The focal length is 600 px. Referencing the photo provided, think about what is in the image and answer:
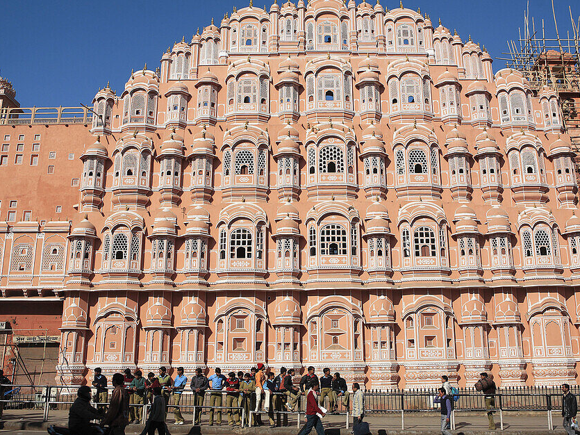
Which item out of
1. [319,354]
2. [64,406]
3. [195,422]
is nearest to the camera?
[195,422]

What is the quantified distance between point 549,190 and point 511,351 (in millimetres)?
10530

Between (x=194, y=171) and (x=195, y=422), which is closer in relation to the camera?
(x=195, y=422)

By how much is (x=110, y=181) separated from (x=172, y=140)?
4.59 m

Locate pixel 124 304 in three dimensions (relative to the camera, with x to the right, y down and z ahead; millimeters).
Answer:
(-9245, 4875, 34099)

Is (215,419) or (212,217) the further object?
(212,217)

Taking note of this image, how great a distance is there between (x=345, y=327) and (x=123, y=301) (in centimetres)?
1251

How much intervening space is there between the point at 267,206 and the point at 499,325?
14871 mm

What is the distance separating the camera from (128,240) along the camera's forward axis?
35157 mm

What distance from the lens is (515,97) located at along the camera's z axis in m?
38.5

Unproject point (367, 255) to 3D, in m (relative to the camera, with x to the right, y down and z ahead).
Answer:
(4.45, 2.18, 34.49)

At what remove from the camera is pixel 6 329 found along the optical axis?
38.5 meters

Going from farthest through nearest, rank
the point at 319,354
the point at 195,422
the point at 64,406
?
the point at 319,354, the point at 64,406, the point at 195,422

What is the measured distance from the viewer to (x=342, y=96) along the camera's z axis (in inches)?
1502

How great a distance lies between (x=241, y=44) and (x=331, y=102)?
7.69 meters

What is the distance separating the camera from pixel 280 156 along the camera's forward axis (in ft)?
119

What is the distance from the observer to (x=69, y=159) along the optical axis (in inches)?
1727

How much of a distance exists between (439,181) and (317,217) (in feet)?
26.1

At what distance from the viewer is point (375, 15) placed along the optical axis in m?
40.6

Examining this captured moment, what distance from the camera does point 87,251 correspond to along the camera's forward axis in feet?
115

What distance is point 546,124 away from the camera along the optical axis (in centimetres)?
3840

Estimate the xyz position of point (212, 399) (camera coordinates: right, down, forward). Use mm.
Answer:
(-2669, 6272, 20897)
